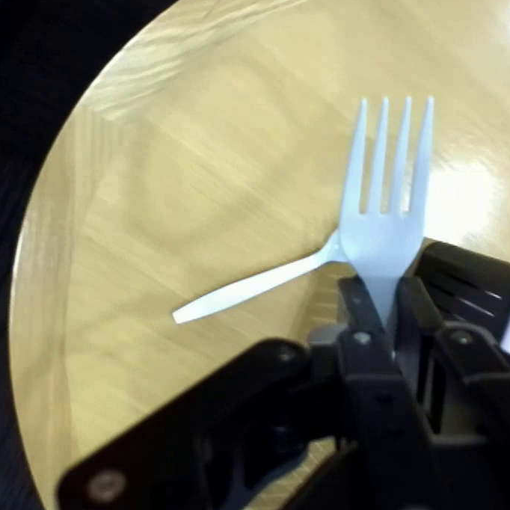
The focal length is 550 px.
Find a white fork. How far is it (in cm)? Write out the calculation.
Pixel: (381, 235)
Endpoints: (341, 204), (424, 213)
Span in the image = √((424 − 341)² + (213 − 204)²) = 83 px
Physical span ≈ 2.6 cm
Depth = focal length × physical span / span in the image = 550 × 2.6 / 83 = 17.2 cm
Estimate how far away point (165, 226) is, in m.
0.340
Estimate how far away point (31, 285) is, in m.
0.321
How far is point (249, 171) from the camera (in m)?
0.348
